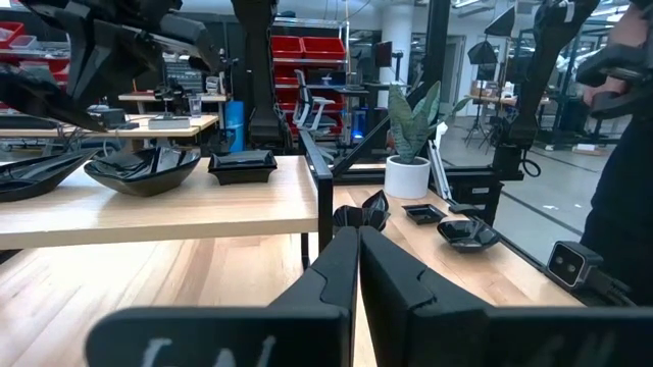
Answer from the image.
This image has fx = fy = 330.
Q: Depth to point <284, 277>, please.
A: 44 cm
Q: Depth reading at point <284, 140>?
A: 71 cm
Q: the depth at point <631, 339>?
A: 3 cm
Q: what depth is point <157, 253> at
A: 48 cm
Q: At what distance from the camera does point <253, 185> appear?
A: 31 cm
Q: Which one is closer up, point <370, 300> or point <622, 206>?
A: point <370, 300>
